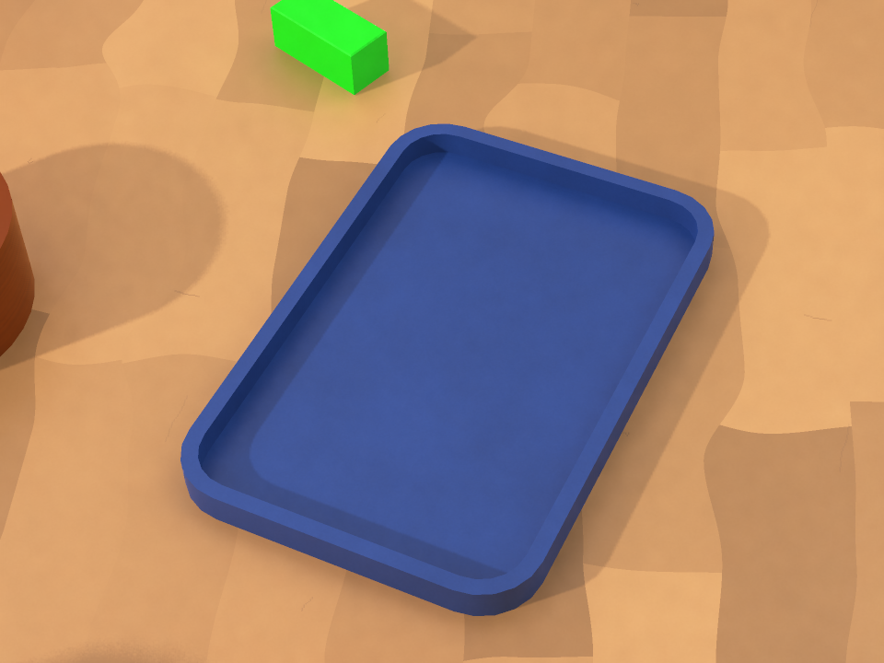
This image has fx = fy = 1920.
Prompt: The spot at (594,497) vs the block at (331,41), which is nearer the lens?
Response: the spot at (594,497)

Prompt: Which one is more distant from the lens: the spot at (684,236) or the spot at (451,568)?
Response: the spot at (684,236)

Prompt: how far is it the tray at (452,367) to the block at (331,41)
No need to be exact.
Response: about 19 centimetres

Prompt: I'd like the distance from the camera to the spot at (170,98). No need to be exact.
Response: about 90 centimetres

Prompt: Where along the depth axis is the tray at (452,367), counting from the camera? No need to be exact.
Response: about 78 centimetres

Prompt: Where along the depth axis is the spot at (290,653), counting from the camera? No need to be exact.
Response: about 70 centimetres

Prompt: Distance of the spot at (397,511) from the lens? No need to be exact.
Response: about 73 centimetres

